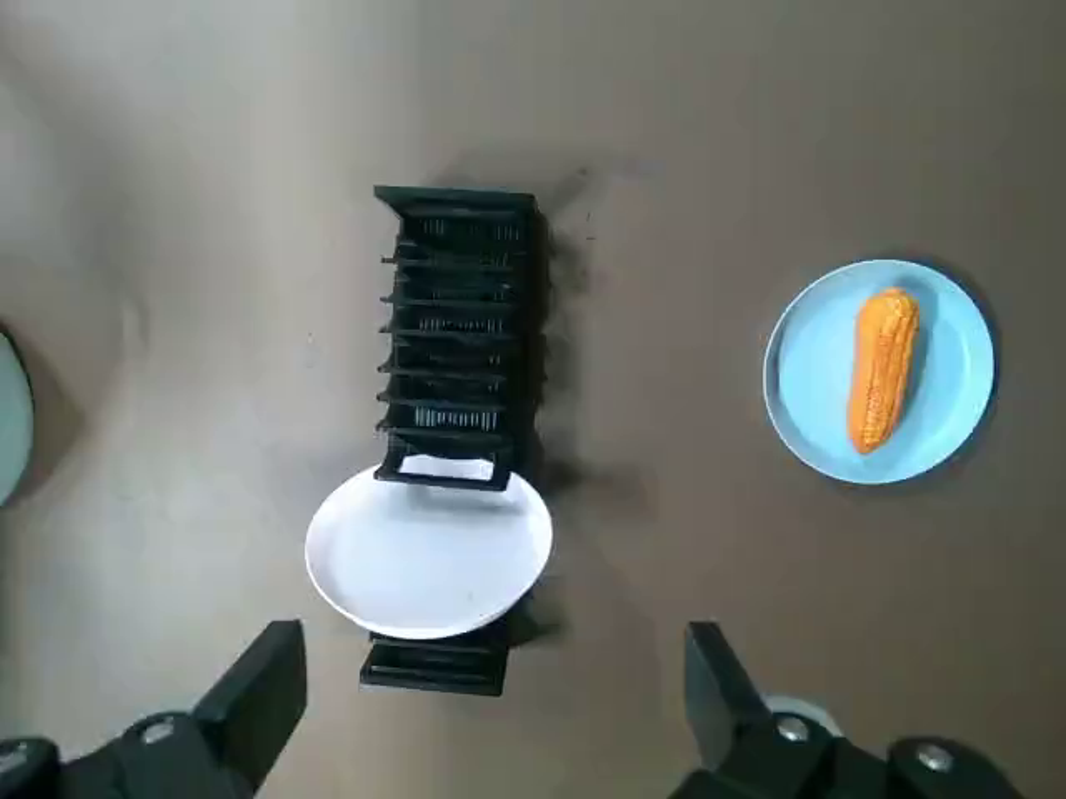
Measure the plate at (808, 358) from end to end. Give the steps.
Real size ≈ 18.4 cm
Edge pixels: (763, 372), (993, 372)
Size in the image = 993 − 763 = 230 px
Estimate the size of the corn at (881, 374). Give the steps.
Real size ≈ 12.7 cm
Edge pixels: (875, 448), (890, 289)
Size in the image = √((890 − 875)² + (448 − 289)²) = 160 px
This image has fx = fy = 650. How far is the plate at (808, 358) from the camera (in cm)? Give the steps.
Depth = focal length × real size ÷ size in the image = 650 × 18.4 ÷ 230 = 52.0 cm
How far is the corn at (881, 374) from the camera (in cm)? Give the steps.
Depth = focal length × real size ÷ size in the image = 650 × 12.7 ÷ 160 = 51.6 cm
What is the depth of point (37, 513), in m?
0.616
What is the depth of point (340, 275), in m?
0.566
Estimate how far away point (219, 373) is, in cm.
58.5
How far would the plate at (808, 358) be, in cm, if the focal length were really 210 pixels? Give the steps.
Depth = focal length × real size ÷ size in the image = 210 × 18.4 ÷ 230 = 16.8 cm
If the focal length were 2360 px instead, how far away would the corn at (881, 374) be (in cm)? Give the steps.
Depth = focal length × real size ÷ size in the image = 2360 × 12.7 ÷ 160 = 187.3 cm
